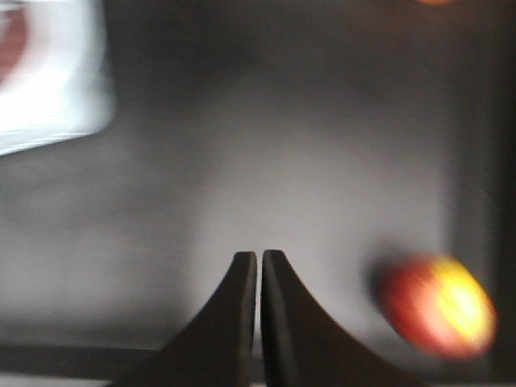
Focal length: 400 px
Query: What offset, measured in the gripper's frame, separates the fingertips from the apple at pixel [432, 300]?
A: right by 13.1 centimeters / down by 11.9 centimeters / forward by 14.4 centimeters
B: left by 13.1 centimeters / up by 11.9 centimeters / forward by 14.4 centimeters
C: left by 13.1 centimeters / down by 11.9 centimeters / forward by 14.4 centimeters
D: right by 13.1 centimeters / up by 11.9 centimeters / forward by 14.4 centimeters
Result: A
